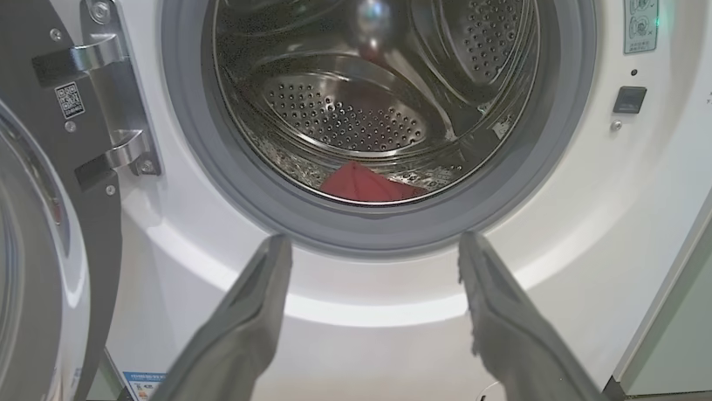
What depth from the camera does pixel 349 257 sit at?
44.2 centimetres

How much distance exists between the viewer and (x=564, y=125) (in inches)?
13.78

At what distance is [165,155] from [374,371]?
13.13 inches

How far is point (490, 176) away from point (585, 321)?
0.680 ft

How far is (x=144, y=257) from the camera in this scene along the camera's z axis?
0.42 metres

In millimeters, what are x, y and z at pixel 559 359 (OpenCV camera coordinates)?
(34, 27, 70)

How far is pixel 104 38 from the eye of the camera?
1.046ft

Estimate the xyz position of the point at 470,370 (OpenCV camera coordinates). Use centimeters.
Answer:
(13.7, 20.5, 51.2)

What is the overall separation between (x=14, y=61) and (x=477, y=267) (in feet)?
0.93

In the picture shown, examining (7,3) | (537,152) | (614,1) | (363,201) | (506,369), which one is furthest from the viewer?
(363,201)

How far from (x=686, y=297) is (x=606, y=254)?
0.445 feet

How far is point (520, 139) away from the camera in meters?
0.39

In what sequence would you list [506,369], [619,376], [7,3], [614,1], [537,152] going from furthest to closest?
1. [619,376]
2. [537,152]
3. [614,1]
4. [7,3]
5. [506,369]

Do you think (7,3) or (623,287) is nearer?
(7,3)

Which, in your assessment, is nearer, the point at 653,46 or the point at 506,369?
the point at 506,369

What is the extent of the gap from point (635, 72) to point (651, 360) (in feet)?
1.25

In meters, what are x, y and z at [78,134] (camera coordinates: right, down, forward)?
(-0.189, -0.045, 0.303)

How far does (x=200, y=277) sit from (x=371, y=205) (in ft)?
0.60

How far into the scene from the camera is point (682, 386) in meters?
0.54

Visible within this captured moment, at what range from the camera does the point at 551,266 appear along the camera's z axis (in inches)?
16.59

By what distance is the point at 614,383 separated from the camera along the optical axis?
57.2 centimetres

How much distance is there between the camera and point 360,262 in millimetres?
446

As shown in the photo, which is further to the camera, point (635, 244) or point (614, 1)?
point (635, 244)
